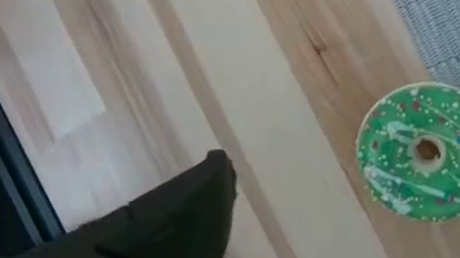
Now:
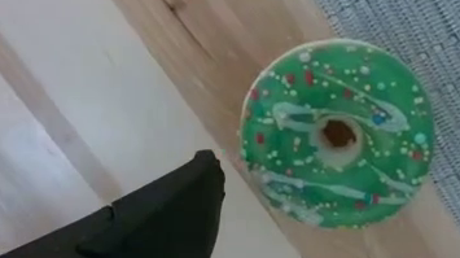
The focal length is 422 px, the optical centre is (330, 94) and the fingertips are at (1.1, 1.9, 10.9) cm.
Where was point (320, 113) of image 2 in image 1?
[419, 132]
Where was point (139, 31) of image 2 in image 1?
[290, 63]
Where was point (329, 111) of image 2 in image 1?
[425, 131]
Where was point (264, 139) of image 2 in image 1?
[378, 145]
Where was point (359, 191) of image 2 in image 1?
[440, 191]
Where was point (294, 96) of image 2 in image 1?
[404, 117]
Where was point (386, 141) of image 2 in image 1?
out of view
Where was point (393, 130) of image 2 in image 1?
out of view
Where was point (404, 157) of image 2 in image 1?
out of view
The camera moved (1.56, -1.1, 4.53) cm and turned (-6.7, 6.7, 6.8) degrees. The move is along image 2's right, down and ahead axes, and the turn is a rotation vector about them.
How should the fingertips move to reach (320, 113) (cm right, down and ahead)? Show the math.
In image 1: (419, 132)
Lens distortion: small
Without the rotation = (419, 132) rotated by (6.7, -6.7, -6.8) degrees = (369, 75)
Parallax in x = 369 − 320 = 49 px
Pixels from centre = 369 − 330 = 39 px
Depth = (focal length × move right − pixels from centre × move ahead) / parallax = (422 × 1.56 − 39 × 4.53) / 49 = (658.32 − 176.67) / 49 = 481.65 / 49 = 9.8 cm
Right of the camera = (x − centre x) × depth / focal length = (320 − 330) × 9.8 / 422 = -0.2 cm
Down from the camera = (y − centre y) × depth / focal length = (113 − 94) × 9.8 / 422 = 0.4 cm
Offset = (right, down, depth) − fingertips = (-0.2, 0.4, 9.8) − (1.1, 1.9, 10.9) = (-1.3, -1.5, -1.1) cm
Is that point where the fingertips would close? maybe
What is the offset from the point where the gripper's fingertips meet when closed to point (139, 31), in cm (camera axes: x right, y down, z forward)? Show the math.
In image 1: (290, 63)
Lens distortion: small
Without the rotation = (290, 63) rotated by (6.7, -6.7, -6.8) degrees = (232, 20)
Parallax in x = 232 − 139 = 93 px
Pixels from centre = 232 − 330 = -98 px
Depth = (focal length × move right − pixels from centre × move ahead) / parallax = (422 × 1.56 − (-98) × 4.53) / 93 = (658.32 − (-443.94)) / 93 = 1102.26 / 93 = 11.9 cm
Right of the camera = (x − centre x) × depth / focal length = (139 − 330) × 11.9 / 422 = -5.4 cm
Down from the camera = (y − centre y) × depth / focal length = (31 − 94) × 11.9 / 422 = -1.8 cm
Offset = (right, down, depth) − fingertips = (-5.4, -1.8, 11.9) − (1.1, 1.9, 10.9) = (-6.5, -3.7, 1.0) cm
Is that point where the fingertips would close? no
